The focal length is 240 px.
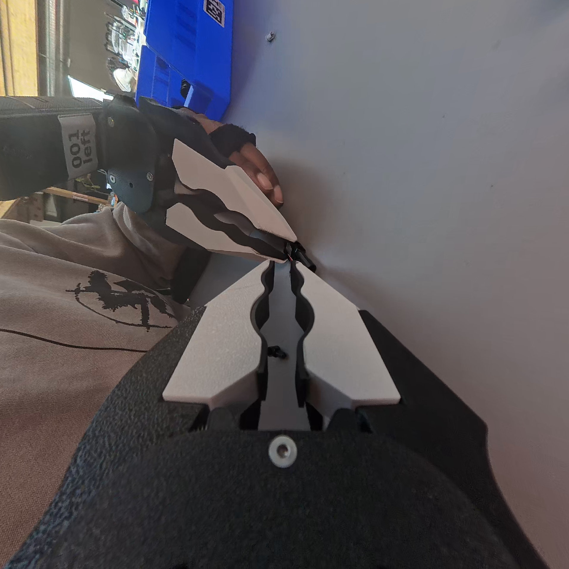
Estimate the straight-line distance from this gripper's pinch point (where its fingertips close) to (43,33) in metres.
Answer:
7.42

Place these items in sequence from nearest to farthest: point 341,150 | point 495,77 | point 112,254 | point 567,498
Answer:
point 567,498 < point 495,77 < point 341,150 < point 112,254

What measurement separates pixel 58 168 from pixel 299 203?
157 mm

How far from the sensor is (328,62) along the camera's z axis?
170mm

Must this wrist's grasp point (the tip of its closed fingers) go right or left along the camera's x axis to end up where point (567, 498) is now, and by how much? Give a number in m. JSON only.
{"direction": "right", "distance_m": 0.079}

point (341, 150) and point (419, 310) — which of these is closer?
point (419, 310)

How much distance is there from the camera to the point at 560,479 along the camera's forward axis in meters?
0.07

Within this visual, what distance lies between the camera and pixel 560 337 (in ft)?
0.23

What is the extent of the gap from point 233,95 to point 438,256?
13.91 inches

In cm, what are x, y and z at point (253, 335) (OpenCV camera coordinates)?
(-1.1, 1.8, 8.2)

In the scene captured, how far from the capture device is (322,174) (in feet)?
0.54

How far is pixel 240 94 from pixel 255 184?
211 mm

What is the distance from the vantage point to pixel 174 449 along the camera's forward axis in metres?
0.05

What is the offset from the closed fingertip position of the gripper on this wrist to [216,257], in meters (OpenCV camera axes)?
(-0.090, -0.021, 0.161)

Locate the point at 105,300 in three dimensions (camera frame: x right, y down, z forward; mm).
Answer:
(-204, 18, 272)

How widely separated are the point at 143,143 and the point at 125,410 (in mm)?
173

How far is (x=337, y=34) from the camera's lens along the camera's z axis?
0.17 meters

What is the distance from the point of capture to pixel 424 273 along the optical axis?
10.4 centimetres

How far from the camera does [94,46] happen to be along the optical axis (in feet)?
14.47

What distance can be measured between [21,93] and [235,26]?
22.330ft

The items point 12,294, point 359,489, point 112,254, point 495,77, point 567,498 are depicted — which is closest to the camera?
point 359,489

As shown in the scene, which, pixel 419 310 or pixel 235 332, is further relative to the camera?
pixel 419 310

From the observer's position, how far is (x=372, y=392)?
0.07 meters

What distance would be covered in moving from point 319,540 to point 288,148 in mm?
225

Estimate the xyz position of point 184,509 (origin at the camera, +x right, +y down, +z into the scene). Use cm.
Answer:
(-1.8, 3.9, 4.2)

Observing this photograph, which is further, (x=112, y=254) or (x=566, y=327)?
(x=112, y=254)

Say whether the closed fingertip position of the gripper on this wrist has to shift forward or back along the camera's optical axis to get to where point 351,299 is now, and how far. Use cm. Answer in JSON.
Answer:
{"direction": "back", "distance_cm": 1.9}
